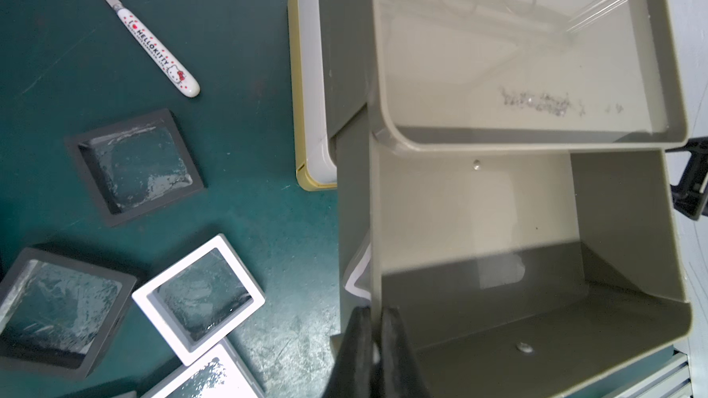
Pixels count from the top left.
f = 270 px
(1) I need to know whether the spoon at column 181, row 78 is less than 10 cm from the hand's fingertips. Reply YES or NO.
Solution: NO.
